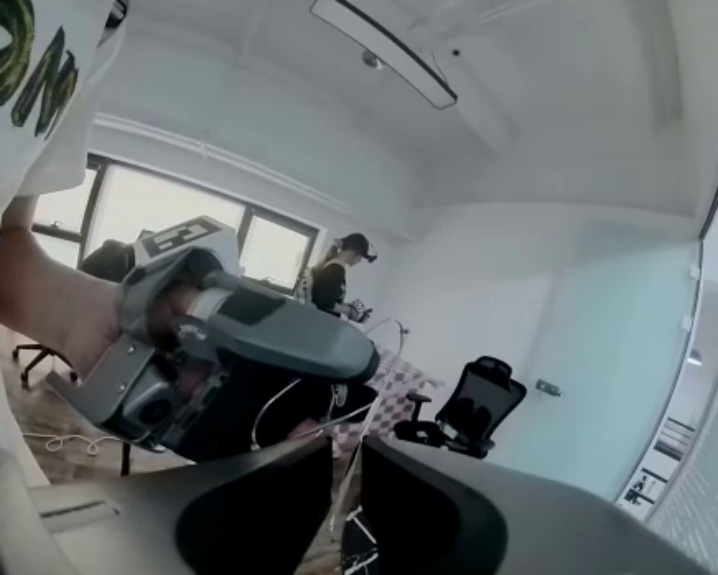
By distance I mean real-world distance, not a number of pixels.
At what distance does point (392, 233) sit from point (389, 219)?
0.656ft

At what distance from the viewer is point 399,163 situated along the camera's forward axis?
3.638 m

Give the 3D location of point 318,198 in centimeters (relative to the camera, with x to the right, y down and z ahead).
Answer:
(-51.3, -115.5, 314.4)

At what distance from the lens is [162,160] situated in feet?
7.795

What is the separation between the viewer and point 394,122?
3183mm

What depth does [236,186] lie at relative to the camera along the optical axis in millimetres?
2855

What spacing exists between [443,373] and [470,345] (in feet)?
1.314

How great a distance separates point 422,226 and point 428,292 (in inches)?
42.99

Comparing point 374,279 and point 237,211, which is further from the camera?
point 374,279

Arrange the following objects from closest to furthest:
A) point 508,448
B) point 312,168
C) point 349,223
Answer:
point 508,448
point 312,168
point 349,223

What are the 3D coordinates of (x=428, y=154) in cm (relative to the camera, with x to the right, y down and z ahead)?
(106.3, -204.8, 357.5)

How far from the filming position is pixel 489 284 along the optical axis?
7.883ft

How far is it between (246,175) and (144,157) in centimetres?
129.4

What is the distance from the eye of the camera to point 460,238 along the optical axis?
9.620 feet

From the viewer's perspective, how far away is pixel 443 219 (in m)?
3.269

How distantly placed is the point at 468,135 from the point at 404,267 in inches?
78.27

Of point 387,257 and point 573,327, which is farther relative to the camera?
point 387,257

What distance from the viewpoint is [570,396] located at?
57.00 inches

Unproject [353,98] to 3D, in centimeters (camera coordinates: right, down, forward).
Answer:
(-6.0, -251.7, 294.2)

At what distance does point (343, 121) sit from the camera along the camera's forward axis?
123.32 inches

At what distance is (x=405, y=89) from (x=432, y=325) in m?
2.803

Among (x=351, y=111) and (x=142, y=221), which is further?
(x=351, y=111)

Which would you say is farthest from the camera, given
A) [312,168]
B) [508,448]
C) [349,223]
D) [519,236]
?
[349,223]
